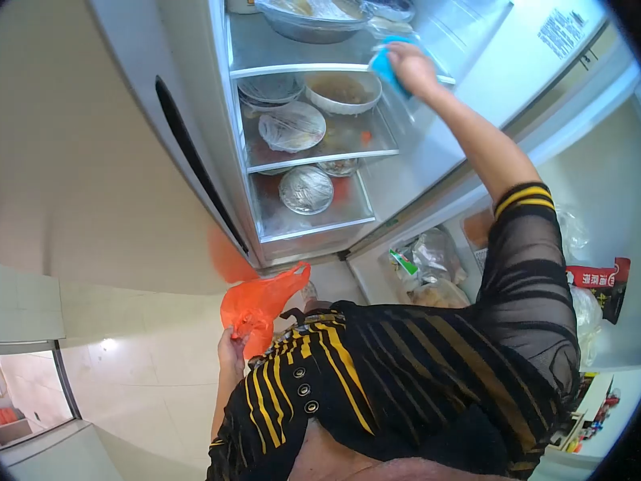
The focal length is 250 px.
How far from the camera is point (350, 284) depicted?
4.573 ft

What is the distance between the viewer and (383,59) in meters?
0.333

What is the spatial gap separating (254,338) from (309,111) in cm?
62.7

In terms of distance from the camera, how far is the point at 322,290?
4.613ft

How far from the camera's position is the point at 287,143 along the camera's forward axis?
56.2 cm

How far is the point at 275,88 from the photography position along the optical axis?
0.534 metres

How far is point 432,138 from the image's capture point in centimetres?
52.9

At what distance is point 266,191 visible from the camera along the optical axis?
34.02 inches

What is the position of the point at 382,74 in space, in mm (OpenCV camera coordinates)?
(111, -281, 339)

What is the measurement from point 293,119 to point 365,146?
30.1 cm

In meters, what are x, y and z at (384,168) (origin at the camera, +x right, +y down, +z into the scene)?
(0.218, -0.238, 0.779)

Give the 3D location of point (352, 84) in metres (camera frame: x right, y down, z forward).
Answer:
(0.103, -0.457, 0.616)

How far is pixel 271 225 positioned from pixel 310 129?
410 mm

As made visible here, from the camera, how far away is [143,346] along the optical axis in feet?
3.570

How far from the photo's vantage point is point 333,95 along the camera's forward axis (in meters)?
0.635
